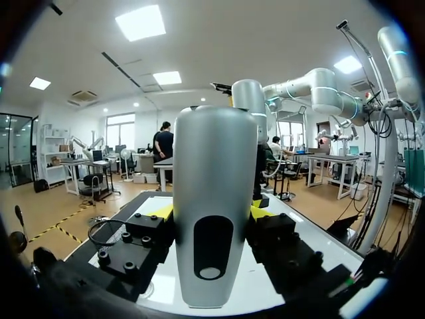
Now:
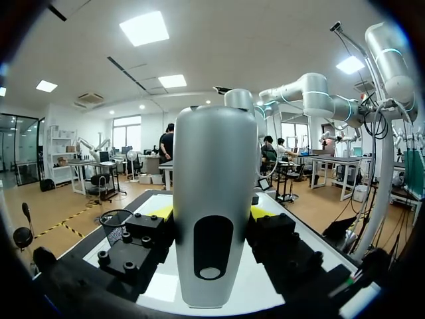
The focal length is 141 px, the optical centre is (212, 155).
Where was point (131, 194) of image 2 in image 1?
[126, 194]
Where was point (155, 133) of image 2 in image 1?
[149, 131]
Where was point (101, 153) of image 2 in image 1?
[94, 152]
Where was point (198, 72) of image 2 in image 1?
[194, 69]
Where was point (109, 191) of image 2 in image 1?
[103, 191]
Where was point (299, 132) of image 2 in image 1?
[294, 131]
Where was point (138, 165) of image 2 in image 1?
[132, 164]
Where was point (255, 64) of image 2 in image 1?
[253, 62]
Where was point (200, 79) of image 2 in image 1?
[195, 76]
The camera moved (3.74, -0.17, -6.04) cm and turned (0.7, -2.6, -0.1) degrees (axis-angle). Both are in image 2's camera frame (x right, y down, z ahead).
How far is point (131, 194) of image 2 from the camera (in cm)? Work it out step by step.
Match in image 1: (126, 194)
Lens distortion: too large to triangulate
Depth ≈ 271.9 cm
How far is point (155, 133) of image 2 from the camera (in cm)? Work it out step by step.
Match in image 1: (149, 131)
Lens distortion: too large to triangulate
Depth ≈ 529.6 cm
